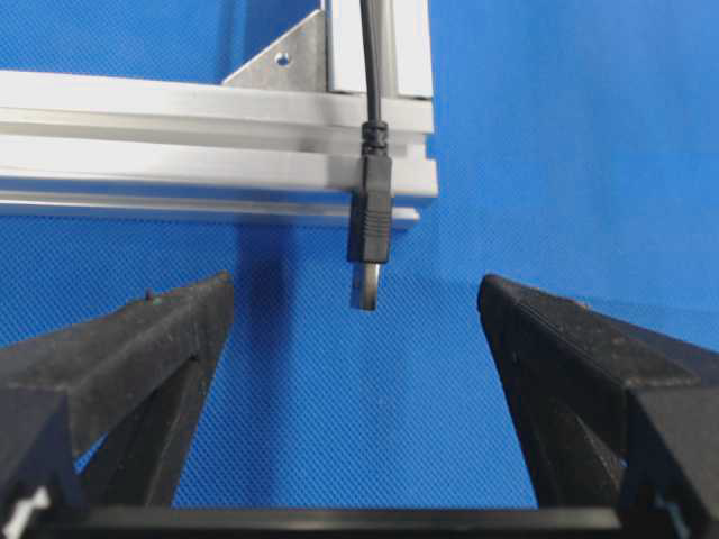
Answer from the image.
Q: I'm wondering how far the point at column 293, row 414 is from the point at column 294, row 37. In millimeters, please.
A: The Euclidean distance from the point at column 294, row 37 to the point at column 293, row 414 measures 100 mm.
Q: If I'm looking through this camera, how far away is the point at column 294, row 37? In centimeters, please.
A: The depth of the point at column 294, row 37 is 18.9 cm.
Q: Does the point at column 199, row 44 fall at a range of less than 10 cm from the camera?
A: no
